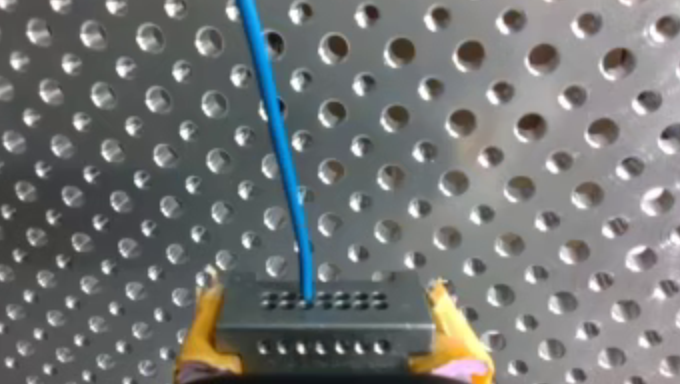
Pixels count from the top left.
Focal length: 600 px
### How far is the point at <175, 121> from where the picture was taken, in inches? Number only.
8

### Give me the range from the camera to the point at <51, 159>. (in inches) Number only.
9

### What's the range from the camera to the point at <445, 103>, in inches? Number only.
7

### So how far is the point at <173, 283> from the point at <349, 263>, in inches? Number only.
3

### how far is the point at <445, 103> from the point at <457, 233> in real life
(in inches) Number only.
2

### 5 inches — is the point at <173, 283> closer than that to the camera? Answer yes or no.
No.

